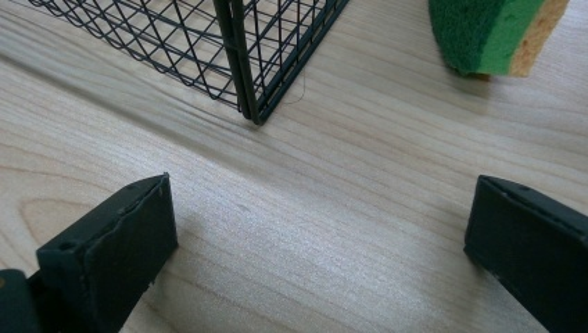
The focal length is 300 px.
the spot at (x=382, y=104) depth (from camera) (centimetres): 11.9
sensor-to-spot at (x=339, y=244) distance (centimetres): 9.5
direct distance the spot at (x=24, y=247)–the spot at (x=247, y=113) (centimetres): 8.4
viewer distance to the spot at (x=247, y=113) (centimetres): 10.6
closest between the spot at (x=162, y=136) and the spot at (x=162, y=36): spot at (x=162, y=136)
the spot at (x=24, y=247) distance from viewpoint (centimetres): 9.6
